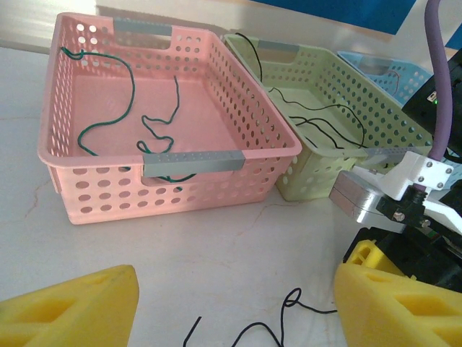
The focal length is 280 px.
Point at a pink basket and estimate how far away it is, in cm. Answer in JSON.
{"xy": [227, 116], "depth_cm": 39.7}
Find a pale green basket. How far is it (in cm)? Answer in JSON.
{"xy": [310, 75], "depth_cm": 53.8}
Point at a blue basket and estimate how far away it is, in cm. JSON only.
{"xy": [400, 77], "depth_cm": 59.5}
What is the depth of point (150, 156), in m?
0.203
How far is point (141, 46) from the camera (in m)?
0.411
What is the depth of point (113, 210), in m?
0.240
